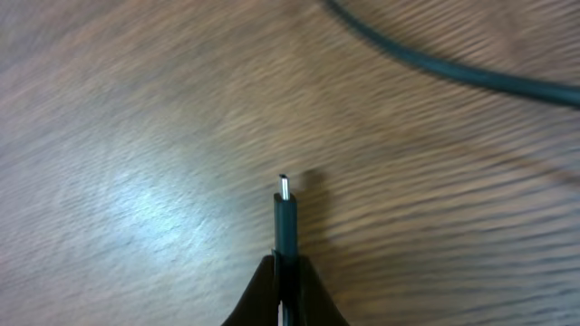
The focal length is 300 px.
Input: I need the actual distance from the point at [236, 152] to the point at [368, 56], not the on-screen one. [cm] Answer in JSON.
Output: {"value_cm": 5.6}
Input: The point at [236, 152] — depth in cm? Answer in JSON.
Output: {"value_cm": 10.6}
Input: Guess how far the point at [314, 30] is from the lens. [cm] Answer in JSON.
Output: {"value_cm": 10.2}
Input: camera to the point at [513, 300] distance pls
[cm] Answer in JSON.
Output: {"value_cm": 8.2}
